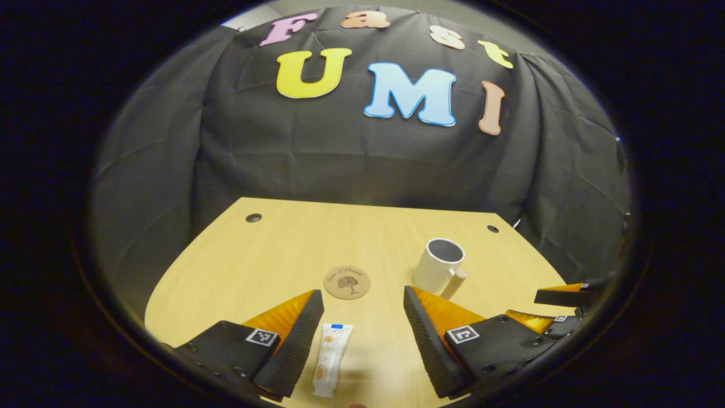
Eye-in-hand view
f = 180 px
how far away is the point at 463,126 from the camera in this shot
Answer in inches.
Approx. 26.2 inches.
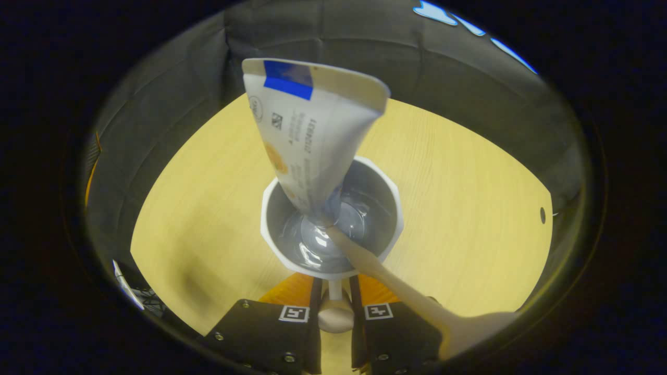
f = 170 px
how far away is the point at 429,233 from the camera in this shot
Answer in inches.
Approx. 7.5 inches.
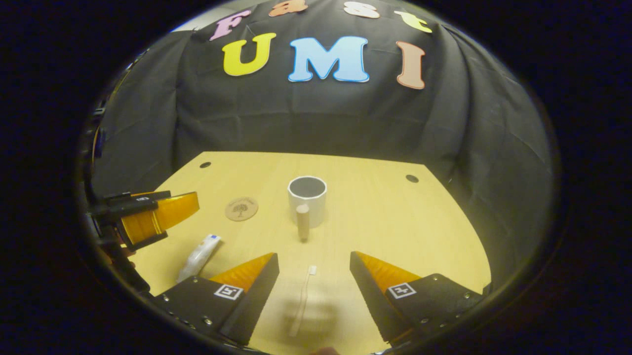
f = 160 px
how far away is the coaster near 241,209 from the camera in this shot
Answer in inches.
Approx. 14.4 inches.
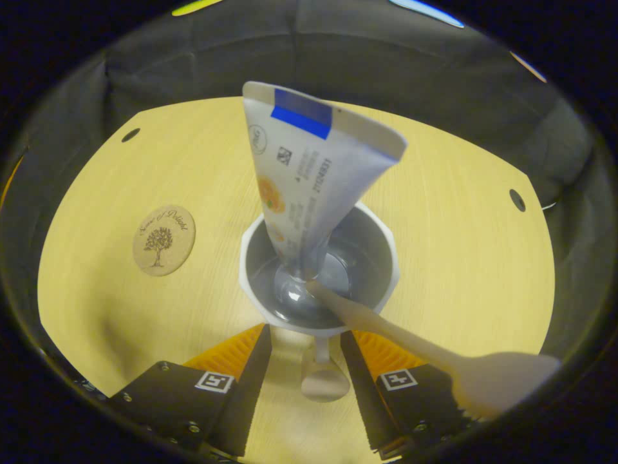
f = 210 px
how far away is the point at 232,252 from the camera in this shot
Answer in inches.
Approx. 7.6 inches.
